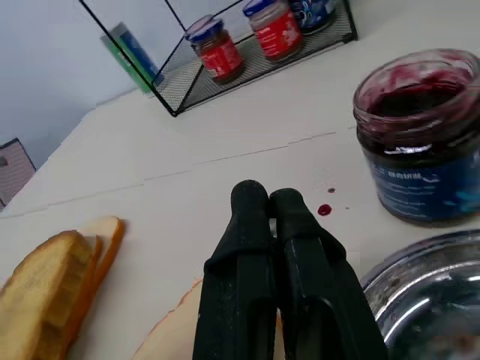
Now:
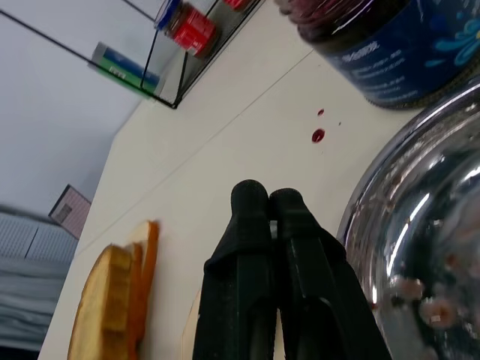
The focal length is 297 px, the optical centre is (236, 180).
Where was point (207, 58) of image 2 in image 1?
[224, 86]
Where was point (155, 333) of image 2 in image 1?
[94, 339]
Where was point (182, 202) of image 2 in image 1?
[161, 213]
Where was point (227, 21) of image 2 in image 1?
[254, 62]
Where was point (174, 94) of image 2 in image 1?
[177, 102]
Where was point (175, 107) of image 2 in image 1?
[175, 115]
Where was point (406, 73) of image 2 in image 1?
[428, 202]
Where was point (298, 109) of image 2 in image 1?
[310, 179]
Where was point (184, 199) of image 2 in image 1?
[164, 211]
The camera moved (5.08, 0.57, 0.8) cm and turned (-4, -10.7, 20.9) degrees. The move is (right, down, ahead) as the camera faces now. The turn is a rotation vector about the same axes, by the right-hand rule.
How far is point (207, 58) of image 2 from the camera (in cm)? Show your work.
In image 1: (224, 86)
Lens distortion: small
Corrected for the turn = (224, 86) rotated by (4, 10.7, -20.9) degrees = (241, 64)
Disparity in x = 241 − 207 = 34 px
Pixels from centre = 241 − 236 = 5 px
Depth = (focal length × move right − pixels from centre × move ahead) / disparity = (297 × 5.08 − 5 × 0.8) / 34 = (1508.76 − 4) / 34 = 1504.76 / 34 = 44.3 cm
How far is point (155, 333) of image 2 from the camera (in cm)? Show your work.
In image 1: (94, 339)
Lens distortion: small
Corrected for the turn = (94, 339) rotated by (4, 10.7, -20.9) degrees = (215, 333)
Disparity in x = 215 − 155 = 60 px
Pixels from centre = 215 − 236 = -21 px
Depth = (focal length × move right − pixels from centre × move ahead) / disparity = (297 × 5.08 − (-21) × 0.8) / 60 = (1508.76 − (-16.8)) / 60 = 1525.56 / 60 = 25.4 cm
